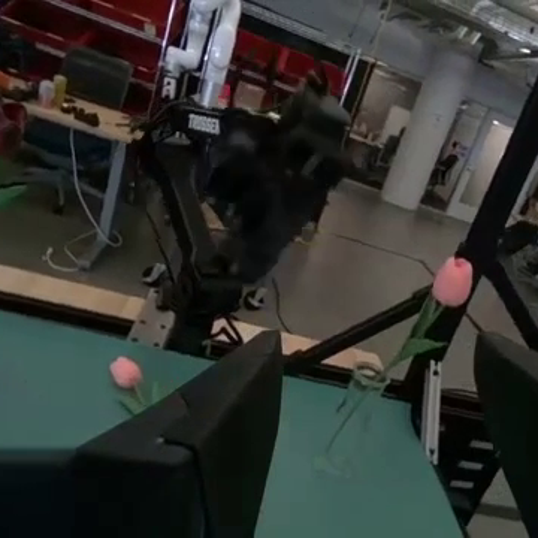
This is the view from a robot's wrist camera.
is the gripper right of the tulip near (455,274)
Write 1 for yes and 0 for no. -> 0
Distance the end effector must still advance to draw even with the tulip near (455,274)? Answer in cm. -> 32.8
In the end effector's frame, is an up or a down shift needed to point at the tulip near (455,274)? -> down
